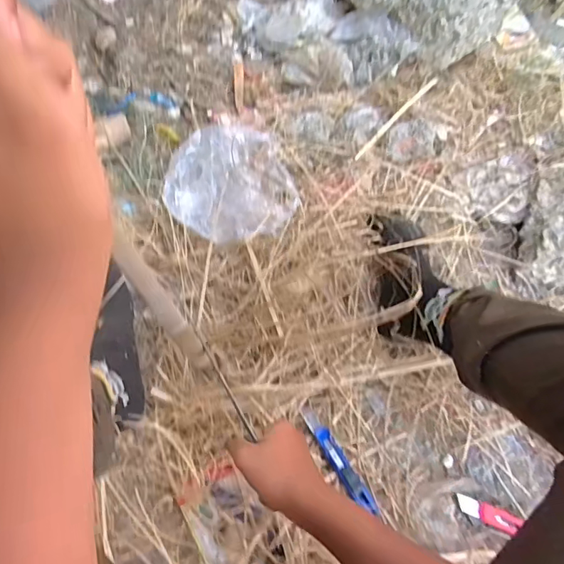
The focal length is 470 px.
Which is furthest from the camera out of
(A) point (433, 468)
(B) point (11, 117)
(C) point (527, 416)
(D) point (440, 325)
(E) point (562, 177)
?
(E) point (562, 177)

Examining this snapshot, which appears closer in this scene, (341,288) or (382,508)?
(382,508)

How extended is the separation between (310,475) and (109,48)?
86.3cm

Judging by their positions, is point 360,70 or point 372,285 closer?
point 372,285

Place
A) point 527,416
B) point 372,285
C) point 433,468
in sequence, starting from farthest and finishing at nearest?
point 372,285 → point 433,468 → point 527,416

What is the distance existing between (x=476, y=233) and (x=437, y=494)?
435 mm

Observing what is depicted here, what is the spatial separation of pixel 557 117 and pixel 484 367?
702mm

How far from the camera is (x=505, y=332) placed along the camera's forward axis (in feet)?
1.786

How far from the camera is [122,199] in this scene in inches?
29.91

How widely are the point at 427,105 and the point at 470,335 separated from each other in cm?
53.8

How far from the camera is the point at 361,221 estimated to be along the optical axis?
0.806m

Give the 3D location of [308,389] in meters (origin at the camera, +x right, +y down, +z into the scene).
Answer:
(0.035, 0.149, 0.682)

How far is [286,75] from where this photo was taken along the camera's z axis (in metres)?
0.920

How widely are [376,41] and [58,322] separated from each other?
0.932 metres

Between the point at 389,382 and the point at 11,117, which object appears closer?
the point at 11,117

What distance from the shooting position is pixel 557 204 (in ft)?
2.718

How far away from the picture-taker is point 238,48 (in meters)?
0.940

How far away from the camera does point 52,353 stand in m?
0.177

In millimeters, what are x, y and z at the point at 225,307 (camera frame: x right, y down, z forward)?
(-90, 40, 740)

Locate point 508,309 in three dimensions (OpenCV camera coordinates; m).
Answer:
(0.249, 0.029, 0.557)

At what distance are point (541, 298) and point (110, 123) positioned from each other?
79.3cm

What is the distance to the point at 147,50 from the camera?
0.899 metres

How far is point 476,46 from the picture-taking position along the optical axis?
970mm
